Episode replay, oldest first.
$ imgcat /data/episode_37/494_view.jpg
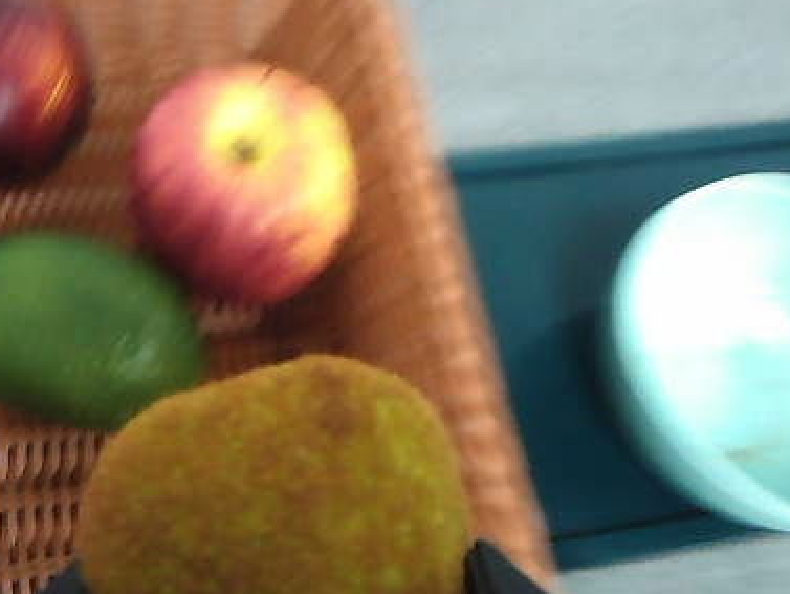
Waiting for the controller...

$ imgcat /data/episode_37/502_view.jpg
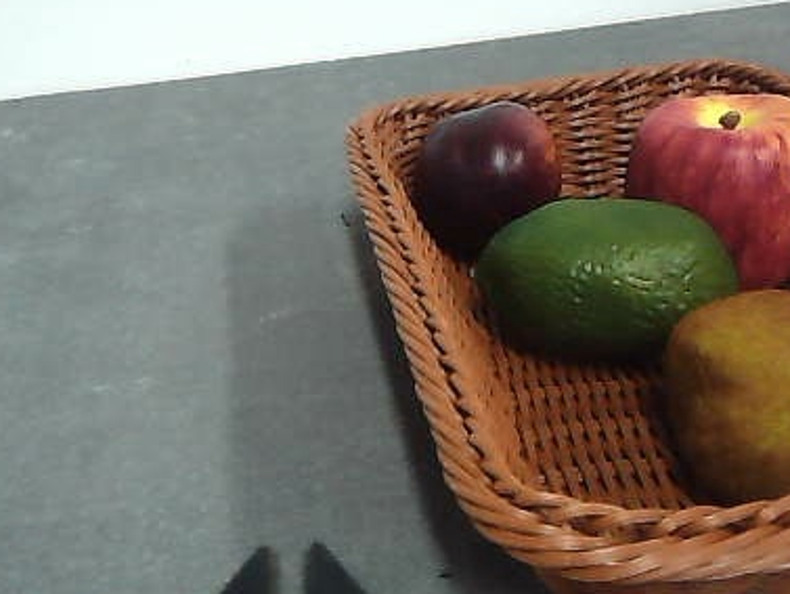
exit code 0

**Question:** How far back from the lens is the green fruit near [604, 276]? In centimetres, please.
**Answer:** 30.5 cm

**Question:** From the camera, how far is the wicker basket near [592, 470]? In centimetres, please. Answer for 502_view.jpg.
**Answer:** 28.9 cm

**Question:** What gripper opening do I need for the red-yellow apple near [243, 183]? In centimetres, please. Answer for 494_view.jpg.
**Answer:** 6.6 cm

